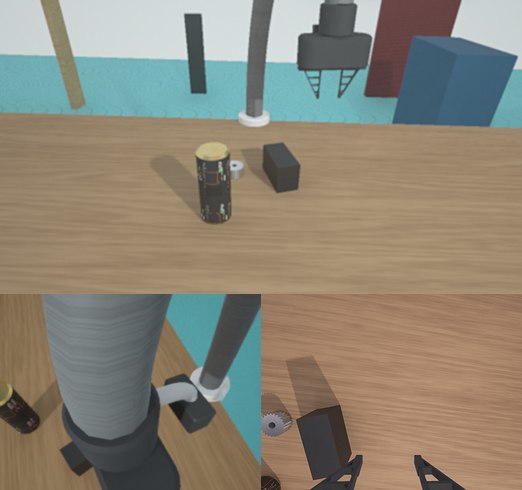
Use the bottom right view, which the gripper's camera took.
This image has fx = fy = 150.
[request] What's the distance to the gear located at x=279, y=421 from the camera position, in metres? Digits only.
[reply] 0.243
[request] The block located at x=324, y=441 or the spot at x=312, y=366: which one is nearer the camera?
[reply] block located at x=324, y=441
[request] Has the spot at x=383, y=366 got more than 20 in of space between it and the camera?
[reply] no
